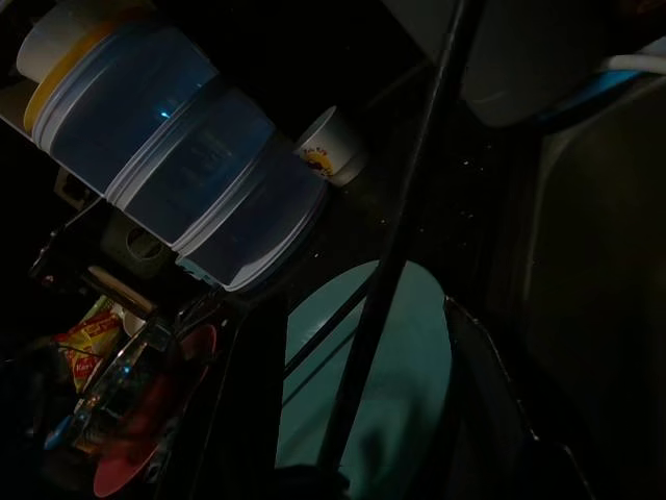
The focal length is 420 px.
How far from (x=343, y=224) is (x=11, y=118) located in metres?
0.422

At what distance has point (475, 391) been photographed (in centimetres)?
8.2

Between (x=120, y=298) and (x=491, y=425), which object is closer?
(x=491, y=425)

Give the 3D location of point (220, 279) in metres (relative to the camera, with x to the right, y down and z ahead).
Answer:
(-0.167, 0.055, 0.620)

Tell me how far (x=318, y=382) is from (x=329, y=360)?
0.054 ft

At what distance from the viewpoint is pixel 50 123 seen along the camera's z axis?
0.487 m

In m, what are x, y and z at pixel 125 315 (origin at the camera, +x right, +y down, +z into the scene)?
(-0.482, 0.168, 0.968)

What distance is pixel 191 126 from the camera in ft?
1.673

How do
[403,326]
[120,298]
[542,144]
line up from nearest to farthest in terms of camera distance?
1. [403,326]
2. [542,144]
3. [120,298]

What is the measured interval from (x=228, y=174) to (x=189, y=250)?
117 mm

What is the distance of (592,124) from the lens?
1.066 ft

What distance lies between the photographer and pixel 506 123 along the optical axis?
348mm

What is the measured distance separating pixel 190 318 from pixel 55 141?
34.0 cm

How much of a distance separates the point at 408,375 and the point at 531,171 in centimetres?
20.5

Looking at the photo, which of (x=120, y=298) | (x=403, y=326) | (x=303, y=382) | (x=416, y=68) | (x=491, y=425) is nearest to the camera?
(x=491, y=425)

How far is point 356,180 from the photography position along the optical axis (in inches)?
21.90

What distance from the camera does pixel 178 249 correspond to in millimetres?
576

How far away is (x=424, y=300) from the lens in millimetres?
247

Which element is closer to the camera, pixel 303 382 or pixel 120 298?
pixel 303 382

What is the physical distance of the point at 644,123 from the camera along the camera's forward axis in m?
0.310

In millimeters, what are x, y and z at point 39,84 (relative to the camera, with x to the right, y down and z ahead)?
(-333, -178, 474)

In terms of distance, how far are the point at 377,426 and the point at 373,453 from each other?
0.045 ft

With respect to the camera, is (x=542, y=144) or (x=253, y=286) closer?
(x=542, y=144)
